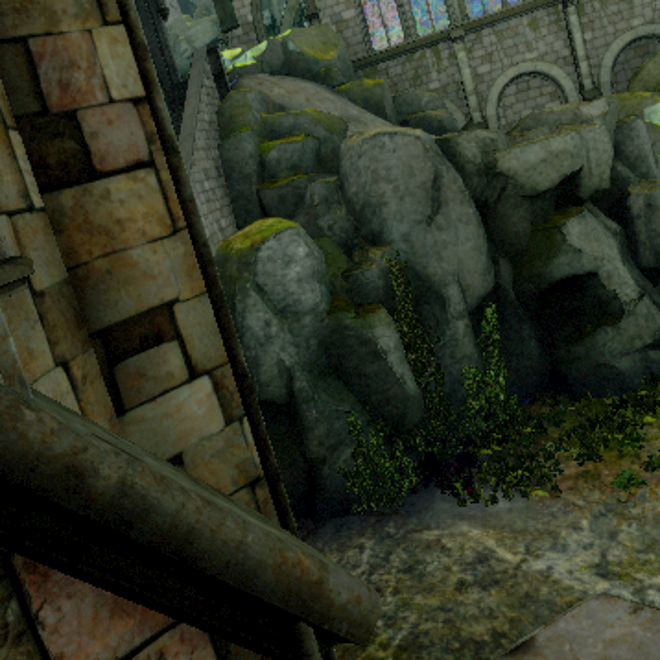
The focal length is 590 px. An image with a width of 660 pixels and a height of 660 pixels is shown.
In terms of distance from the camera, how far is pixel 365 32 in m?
27.6

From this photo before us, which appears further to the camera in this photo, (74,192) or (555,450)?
(555,450)

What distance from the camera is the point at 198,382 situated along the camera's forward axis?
155 inches

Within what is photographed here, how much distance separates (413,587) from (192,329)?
9534mm

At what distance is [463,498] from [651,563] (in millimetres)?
3568

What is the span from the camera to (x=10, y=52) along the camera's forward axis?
9.95ft

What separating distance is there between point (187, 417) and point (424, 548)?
10190 mm

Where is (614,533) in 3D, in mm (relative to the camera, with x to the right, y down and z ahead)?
(5177, 3660, 12347)

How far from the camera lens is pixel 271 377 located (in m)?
13.5

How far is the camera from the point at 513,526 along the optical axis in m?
13.1

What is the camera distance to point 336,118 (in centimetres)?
2132

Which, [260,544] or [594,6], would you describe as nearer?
[260,544]

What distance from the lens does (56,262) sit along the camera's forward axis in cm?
326

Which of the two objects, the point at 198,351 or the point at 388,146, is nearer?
the point at 198,351

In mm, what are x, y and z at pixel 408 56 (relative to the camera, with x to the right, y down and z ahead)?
(3698, -13299, 27659)

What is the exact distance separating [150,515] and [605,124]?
19478 millimetres

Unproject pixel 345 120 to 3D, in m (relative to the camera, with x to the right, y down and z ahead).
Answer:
(0.53, -8.00, 21.74)

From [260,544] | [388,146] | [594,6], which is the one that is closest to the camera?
[260,544]

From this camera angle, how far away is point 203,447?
4.01 metres

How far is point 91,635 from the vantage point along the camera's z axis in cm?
173

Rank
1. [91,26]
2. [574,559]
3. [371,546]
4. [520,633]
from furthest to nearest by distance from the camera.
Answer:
[371,546] > [574,559] > [520,633] > [91,26]

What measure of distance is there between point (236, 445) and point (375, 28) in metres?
70.9

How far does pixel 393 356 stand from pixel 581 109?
9.81 m
